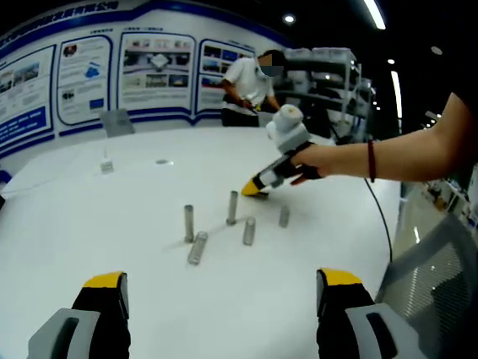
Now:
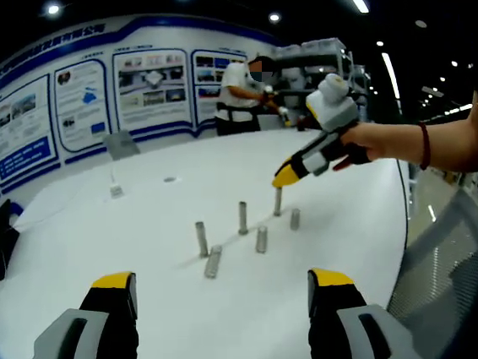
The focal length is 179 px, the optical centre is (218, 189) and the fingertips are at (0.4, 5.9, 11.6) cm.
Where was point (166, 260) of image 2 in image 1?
[151, 241]
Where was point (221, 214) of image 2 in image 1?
[211, 200]
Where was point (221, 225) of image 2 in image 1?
[210, 212]
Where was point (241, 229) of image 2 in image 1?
[230, 219]
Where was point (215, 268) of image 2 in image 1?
[199, 254]
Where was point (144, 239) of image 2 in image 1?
[131, 218]
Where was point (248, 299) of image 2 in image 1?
[231, 290]
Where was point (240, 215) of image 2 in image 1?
[230, 205]
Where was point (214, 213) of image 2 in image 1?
[204, 198]
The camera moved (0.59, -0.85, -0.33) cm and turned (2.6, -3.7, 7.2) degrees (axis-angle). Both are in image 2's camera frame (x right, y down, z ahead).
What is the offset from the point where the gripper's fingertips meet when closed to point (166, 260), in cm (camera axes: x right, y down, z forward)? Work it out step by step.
Same point in image 1: (151, 241)
Lens distortion: small
Without the rotation = (151, 241) rotated by (-2.6, 3.7, -7.2) degrees = (170, 256)
Disparity in x = 170 − 166 = 4 px, too small to triangulate
Depth ≈ 24.9 cm
Right of the camera ≈ -7.9 cm
Down from the camera ≈ 10.8 cm
From the fingertips = (right, down, depth) − fingertips = (-7.9, 10.8, 24.9) − (0.4, 5.9, 11.6) = (-8.3, 4.9, 13.3) cm
Between the fingers? no
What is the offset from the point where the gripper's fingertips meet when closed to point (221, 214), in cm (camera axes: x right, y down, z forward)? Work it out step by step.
Same point in image 1: (211, 200)
Lens distortion: small
Without the rotation = (211, 200) rotated by (-2.6, 3.7, -7.2) degrees = (224, 208)
Disparity in y = 208 − 214 = -6 px, too small to triangulate
Depth ≈ 35.7 cm
Right of the camera = (x − centre x) × depth / focal length = (221 − 218) × 35.7 / 179 = 0.6 cm
Down from the camera = (y − centre y) × depth / focal length = (214 − 189) × 35.7 / 179 = 5.0 cm
From the fingertips = (right, down, depth) − fingertips = (0.6, 5.0, 35.7) − (0.4, 5.9, 11.6) = (0.2, -0.9, 24.1) cm
Between the fingers? no
